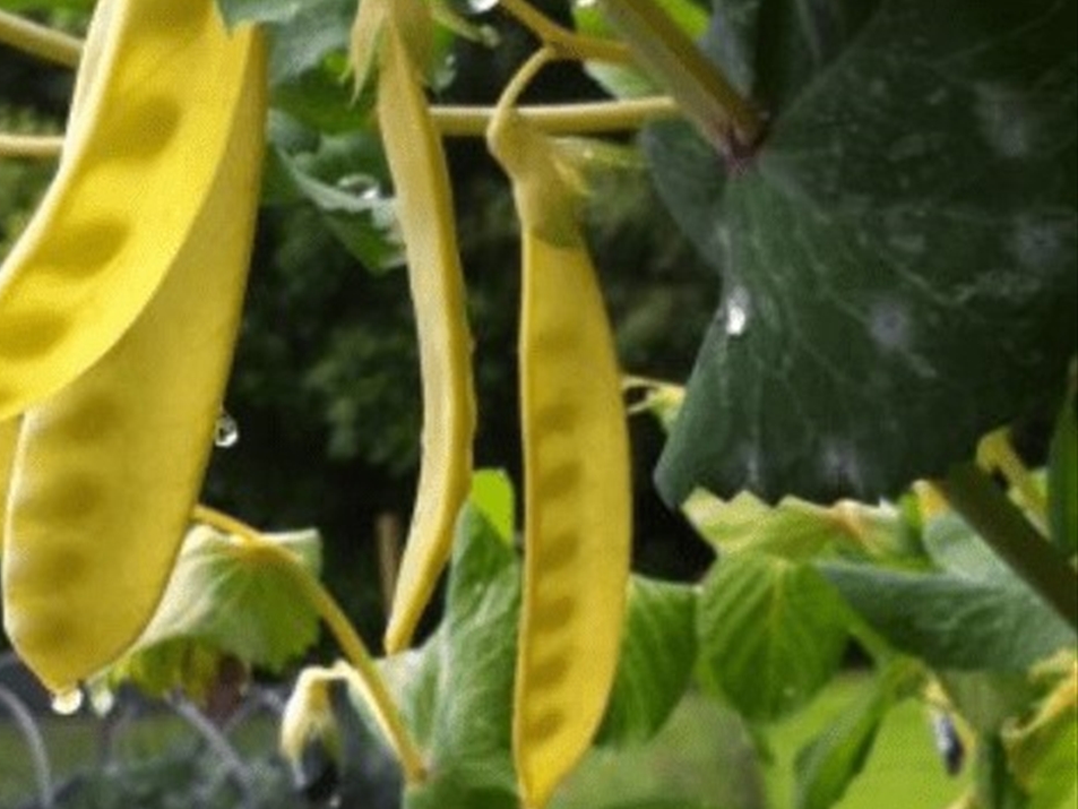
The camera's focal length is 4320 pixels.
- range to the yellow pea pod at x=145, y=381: 38.9 centimeters
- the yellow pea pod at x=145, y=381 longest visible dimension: 6.3 centimeters
